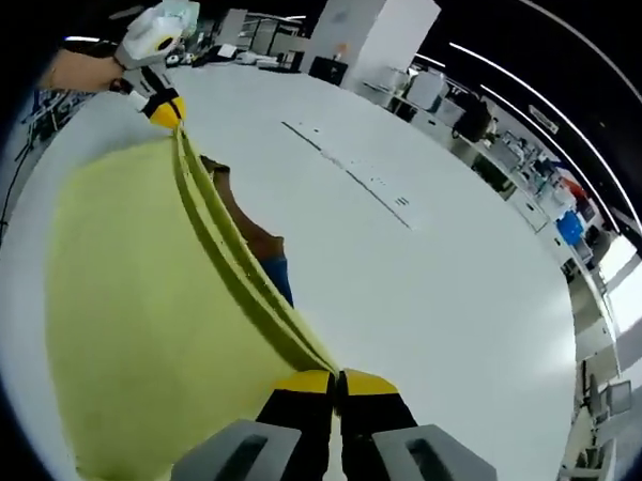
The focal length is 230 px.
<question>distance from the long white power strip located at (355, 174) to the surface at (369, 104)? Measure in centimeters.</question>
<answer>68.4</answer>
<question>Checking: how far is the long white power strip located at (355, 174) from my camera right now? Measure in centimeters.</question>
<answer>29.2</answer>
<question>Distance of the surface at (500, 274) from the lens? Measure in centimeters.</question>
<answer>25.5</answer>
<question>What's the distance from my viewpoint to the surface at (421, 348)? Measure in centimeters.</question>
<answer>14.5</answer>
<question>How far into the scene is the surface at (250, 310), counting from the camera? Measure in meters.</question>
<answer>0.127</answer>
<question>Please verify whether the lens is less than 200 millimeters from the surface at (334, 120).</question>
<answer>No</answer>
